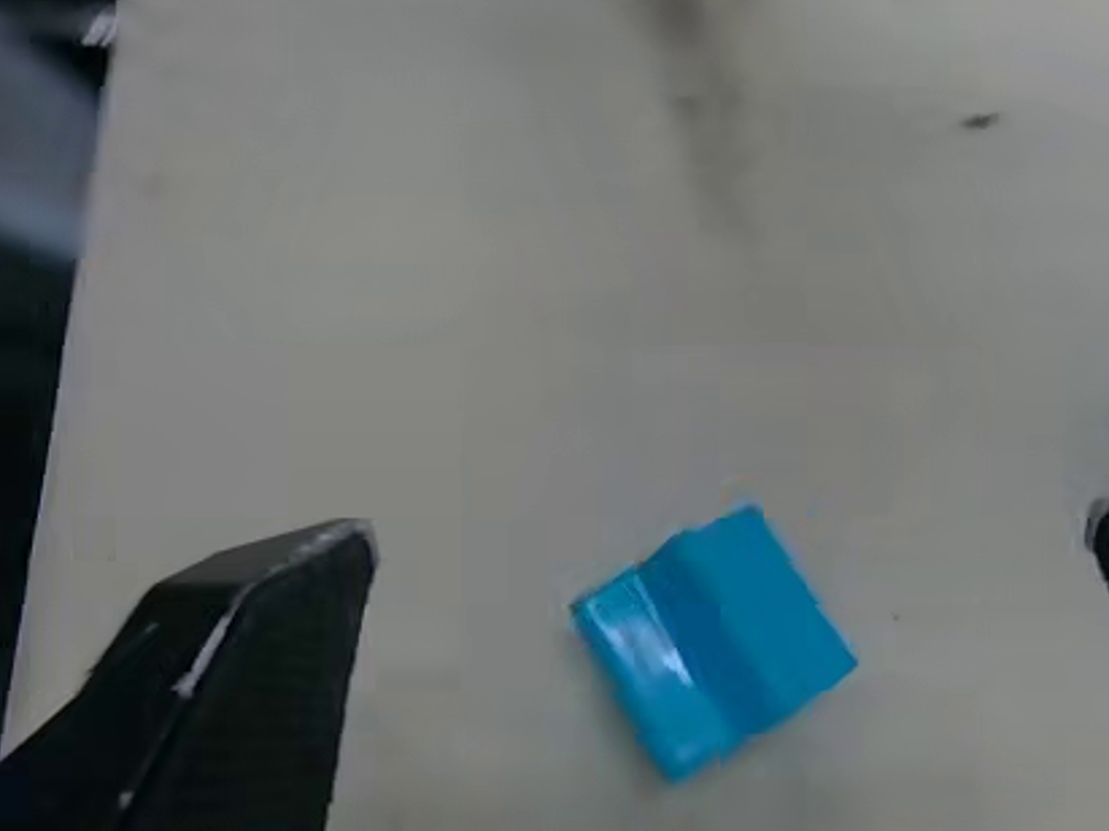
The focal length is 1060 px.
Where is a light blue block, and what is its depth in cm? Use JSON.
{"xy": [716, 643], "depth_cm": 15.4}
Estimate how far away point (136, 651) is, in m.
0.069
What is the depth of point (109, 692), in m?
0.065
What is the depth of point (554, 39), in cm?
19.8
